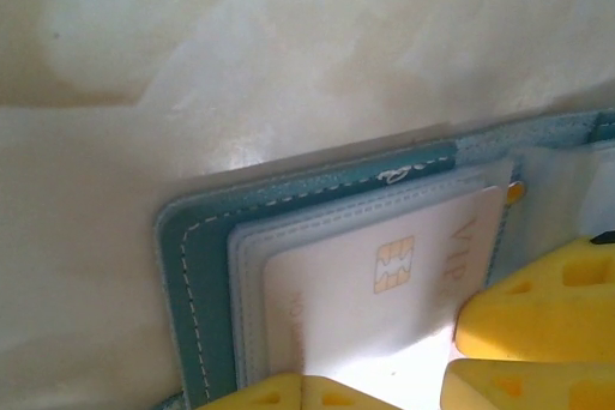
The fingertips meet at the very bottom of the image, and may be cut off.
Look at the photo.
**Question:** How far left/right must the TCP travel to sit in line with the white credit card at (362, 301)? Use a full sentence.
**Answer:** The TCP must translate sideways to align with the white credit card at (362, 301), by 1.2 cm right.

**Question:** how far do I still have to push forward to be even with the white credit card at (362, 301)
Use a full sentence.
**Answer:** Along the gripper's pointing direction, the white credit card at (362, 301) lies ahead of the fingertips by 0.8 cm.

